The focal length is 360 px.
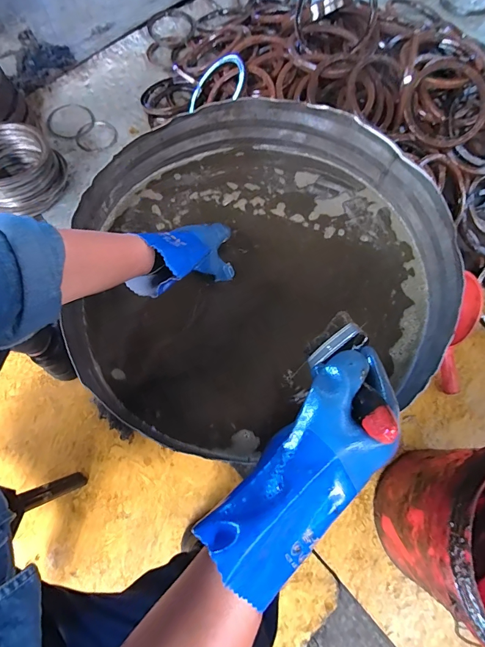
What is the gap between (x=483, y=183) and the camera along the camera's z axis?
3.271 ft

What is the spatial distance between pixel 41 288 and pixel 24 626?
24.2 centimetres

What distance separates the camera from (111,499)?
29.57 inches

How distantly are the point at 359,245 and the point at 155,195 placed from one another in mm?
362

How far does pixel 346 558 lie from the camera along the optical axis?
711mm

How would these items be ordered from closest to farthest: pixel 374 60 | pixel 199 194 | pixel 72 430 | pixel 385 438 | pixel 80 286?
pixel 385 438, pixel 80 286, pixel 199 194, pixel 72 430, pixel 374 60

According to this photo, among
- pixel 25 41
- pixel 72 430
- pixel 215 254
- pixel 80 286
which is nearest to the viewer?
pixel 80 286

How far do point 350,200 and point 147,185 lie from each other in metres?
0.362

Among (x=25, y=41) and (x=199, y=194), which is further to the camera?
(x=25, y=41)

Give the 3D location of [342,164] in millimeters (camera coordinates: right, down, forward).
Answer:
(177, -283, 650)

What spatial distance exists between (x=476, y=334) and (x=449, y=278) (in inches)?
18.40

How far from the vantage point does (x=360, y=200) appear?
25.36 inches

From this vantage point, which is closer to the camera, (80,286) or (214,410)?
(80,286)

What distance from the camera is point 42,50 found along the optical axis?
1.064 meters

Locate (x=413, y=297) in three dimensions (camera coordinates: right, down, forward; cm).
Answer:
(27.1, -4.0, 58.6)

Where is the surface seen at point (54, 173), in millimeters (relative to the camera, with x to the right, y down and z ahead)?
(-470, -372, 864)

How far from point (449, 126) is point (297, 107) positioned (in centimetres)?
54.2

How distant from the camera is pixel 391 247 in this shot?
61.6cm

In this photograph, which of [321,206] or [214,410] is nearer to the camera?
[214,410]

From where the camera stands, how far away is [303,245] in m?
0.615

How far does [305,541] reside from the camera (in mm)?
269

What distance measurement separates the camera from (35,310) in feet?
1.017

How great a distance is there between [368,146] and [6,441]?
951mm
